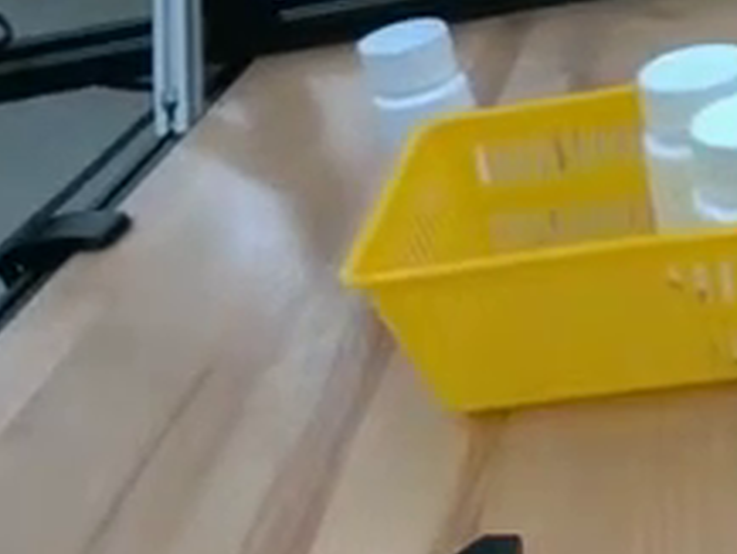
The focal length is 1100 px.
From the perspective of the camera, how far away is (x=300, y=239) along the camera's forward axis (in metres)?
0.491

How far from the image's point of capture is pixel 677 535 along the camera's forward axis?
0.870ft

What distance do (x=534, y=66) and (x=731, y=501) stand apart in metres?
0.365

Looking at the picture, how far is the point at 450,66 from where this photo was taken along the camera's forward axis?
1.465 ft

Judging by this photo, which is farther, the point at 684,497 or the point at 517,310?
the point at 517,310

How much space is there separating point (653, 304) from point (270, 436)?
0.136 meters

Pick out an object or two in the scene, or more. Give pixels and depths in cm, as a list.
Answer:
- basket (626, 283): 29.2 cm

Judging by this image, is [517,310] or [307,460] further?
[307,460]

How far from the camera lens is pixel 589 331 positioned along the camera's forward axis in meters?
0.305

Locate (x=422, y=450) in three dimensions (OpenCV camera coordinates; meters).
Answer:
(0.017, 0.052, 0.332)

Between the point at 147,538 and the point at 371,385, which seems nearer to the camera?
the point at 147,538

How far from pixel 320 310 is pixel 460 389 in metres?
0.109

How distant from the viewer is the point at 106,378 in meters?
0.434

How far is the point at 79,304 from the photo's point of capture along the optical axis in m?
0.499

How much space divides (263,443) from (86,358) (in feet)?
0.381

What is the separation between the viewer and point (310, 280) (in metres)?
0.453

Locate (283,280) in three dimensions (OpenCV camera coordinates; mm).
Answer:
(-31, 2, 460)

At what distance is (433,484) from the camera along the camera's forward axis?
317mm
